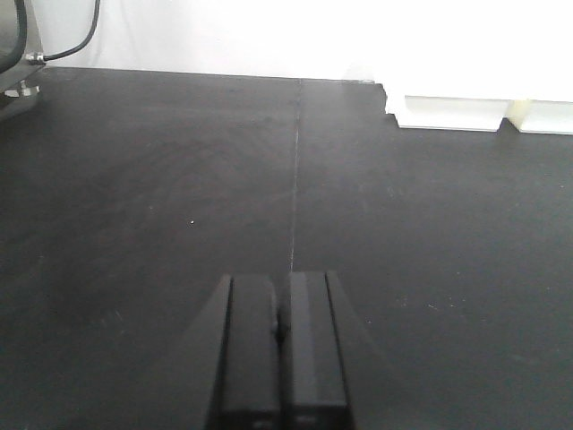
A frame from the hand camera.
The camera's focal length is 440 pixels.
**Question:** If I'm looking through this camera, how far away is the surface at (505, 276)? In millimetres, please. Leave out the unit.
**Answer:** 354

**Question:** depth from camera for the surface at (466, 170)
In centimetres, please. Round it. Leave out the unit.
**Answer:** 50

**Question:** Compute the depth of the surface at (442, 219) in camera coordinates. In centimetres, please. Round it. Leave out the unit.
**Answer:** 42

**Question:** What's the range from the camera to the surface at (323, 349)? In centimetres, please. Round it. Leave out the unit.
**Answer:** 8

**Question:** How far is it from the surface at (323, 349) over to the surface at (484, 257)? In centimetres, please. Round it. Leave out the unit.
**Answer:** 33

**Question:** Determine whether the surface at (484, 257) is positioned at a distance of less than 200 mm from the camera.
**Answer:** No.

